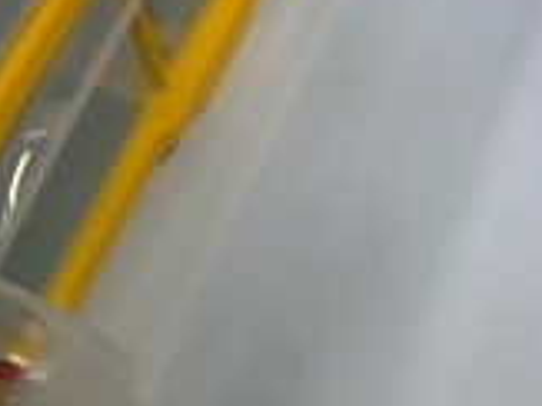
Input: depth from camera for the point at (x=144, y=374)
Give it in centimetres.
Output: About 28.3cm from the camera.
Input: depth from camera for the point at (x=360, y=321)
Give it in centimetres.
Output: About 28.7cm from the camera.
Input: depth from camera for the point at (x=118, y=144)
Give it in centimetres.
Output: About 29.0cm from the camera.
Input: depth from camera for the point at (x=307, y=54)
Give it in centimetres.
Output: About 33.9cm from the camera.
Input: depth from camera for the point at (x=497, y=148)
Give it in centimetres.
Output: About 31.5cm from the camera.
Input: depth from camera for the point at (x=297, y=247)
Give it in centimetres.
Output: About 30.1cm from the camera.
Input: Looking at this photo, what's the depth of the point at (x=111, y=391)? Give it in centimetres.
Output: About 28.1cm from the camera.
Input: Using depth, how far is the point at (x=307, y=54) from the point at (x=111, y=391)? Give it in centimetres.
Output: Straight line: 17.3cm.
